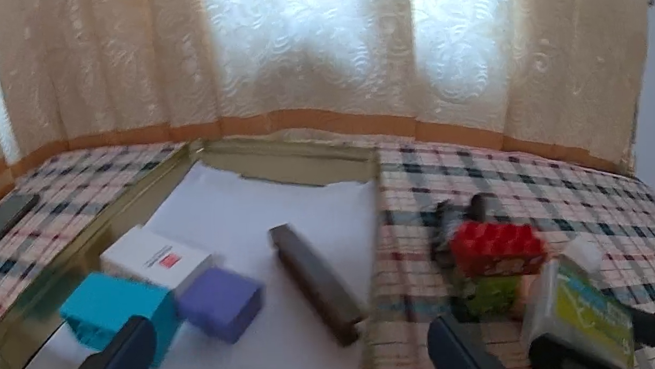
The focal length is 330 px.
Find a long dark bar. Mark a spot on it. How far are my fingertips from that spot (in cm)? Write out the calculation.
Where the fingertips would meet: at (289, 310), depth ≈ 13.1 cm
Long dark bar: at (316, 282), depth ≈ 19.1 cm
Ahead = object depth − fingertip depth = 19.1 − 13.1 = 6.0 cm
Right of the fingertips ≈ 1.6 cm
Down from the fingertips ≈ -0.1 cm
Distance = √(ahead² + right² + down²) = √(6.0² + 1.6² + (-0.1)²) = 6.2 cm
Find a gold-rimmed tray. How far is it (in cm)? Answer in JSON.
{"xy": [32, 303], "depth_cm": 15.7}
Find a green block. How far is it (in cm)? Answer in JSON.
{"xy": [493, 295], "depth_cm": 17.6}
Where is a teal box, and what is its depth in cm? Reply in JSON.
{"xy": [118, 314], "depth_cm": 15.6}
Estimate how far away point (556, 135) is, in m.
0.385
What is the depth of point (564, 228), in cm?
26.1
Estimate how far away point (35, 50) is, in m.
0.367
